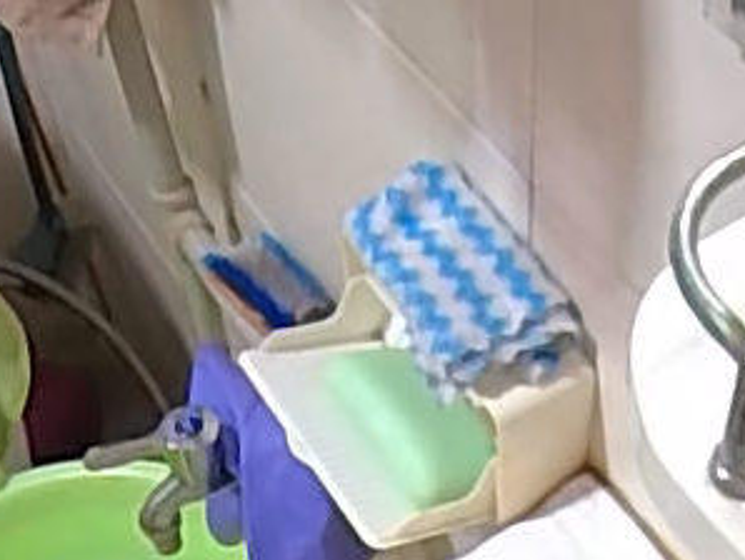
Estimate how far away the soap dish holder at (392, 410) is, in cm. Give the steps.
Opposite edges: (352, 250), (553, 486)
Real size ~ 12.7 cm
Apparent size = sqrt((553 - 352)**2 + (486 - 250)**2) = 310 px
Focal length ~ 1430 px
Distance = focal length * real size / apparent size = 1430 * 12.7 / 310 = 58.6 cm
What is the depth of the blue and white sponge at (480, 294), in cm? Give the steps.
Opposite edges: (400, 173), (546, 383)
Real size ~ 9.7 cm
Apparent size = sqrt((546 - 400)**2 + (383 - 173)**2) = 256 px
Distance = focal length * real size / apparent size = 1430 * 9.7 / 256 = 54.2 cm
